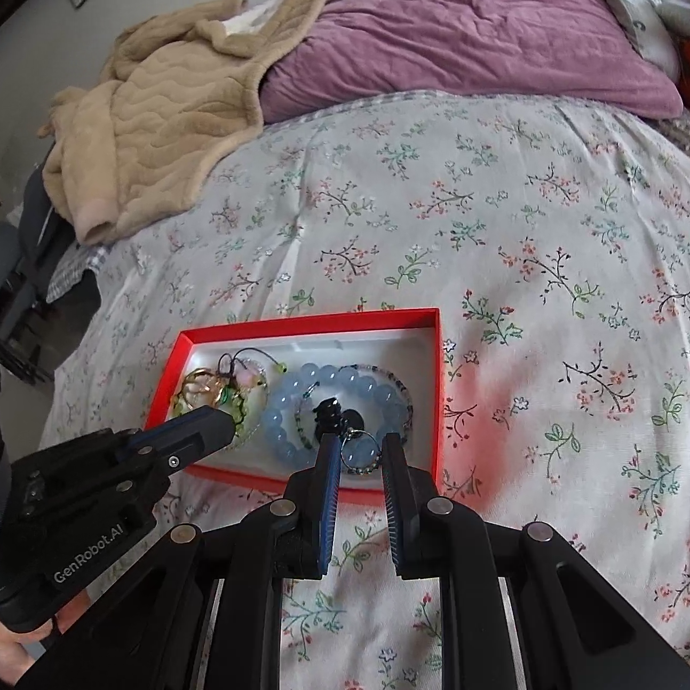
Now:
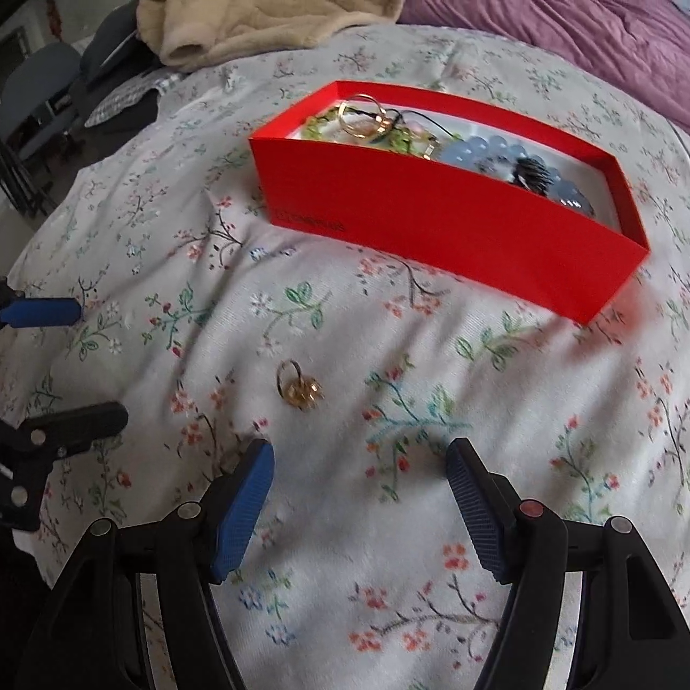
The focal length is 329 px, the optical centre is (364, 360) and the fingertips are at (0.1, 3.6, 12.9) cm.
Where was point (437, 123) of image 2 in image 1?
[267, 353]
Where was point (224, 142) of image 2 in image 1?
[143, 377]
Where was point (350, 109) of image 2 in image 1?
[196, 374]
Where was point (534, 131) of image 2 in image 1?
[351, 320]
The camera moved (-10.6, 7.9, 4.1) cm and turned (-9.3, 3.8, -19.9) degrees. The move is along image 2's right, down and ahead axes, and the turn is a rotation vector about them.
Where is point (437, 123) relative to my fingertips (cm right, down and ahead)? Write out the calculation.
Match in image 1: (267, 353)
Lens distortion: too large to triangulate
Depth ≈ 15.2 cm
Right of the camera ≈ 4.3 cm
Down from the camera ≈ -13.9 cm
Offset = (right, down, depth) - fingertips = (4.3, -13.9, 15.2) - (0.1, 3.6, 12.9) = (4.2, -17.5, 2.3) cm
Is that point where the fingertips would close? no
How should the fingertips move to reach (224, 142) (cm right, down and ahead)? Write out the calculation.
Match in image 1: (143, 377)
Lens distortion: too large to triangulate
Depth ≈ 21.7 cm
Right of the camera ≈ -12.0 cm
Down from the camera ≈ -18.7 cm
Offset = (right, down, depth) - fingertips = (-12.0, -18.7, 21.7) - (0.1, 3.6, 12.9) = (-12.1, -22.3, 8.8) cm
Is that point where the fingertips would close? no
